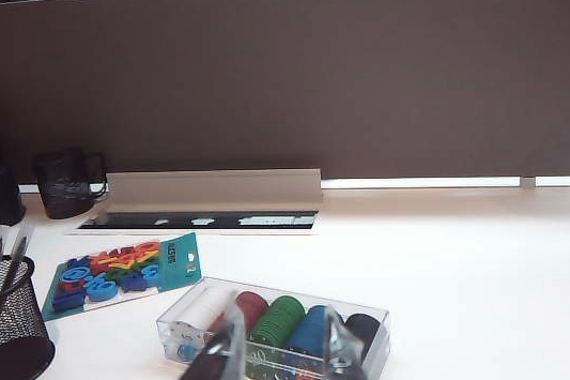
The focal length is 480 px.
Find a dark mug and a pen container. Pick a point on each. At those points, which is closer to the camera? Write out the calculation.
Dark mug: at (65, 178), depth ≈ 79.0 cm
Pen container: at (15, 346), depth ≈ 43.9 cm
Comparison: 43.9 < 79.0
Answer: pen container
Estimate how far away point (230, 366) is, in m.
0.09
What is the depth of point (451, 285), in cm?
54.0
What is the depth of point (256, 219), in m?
0.73
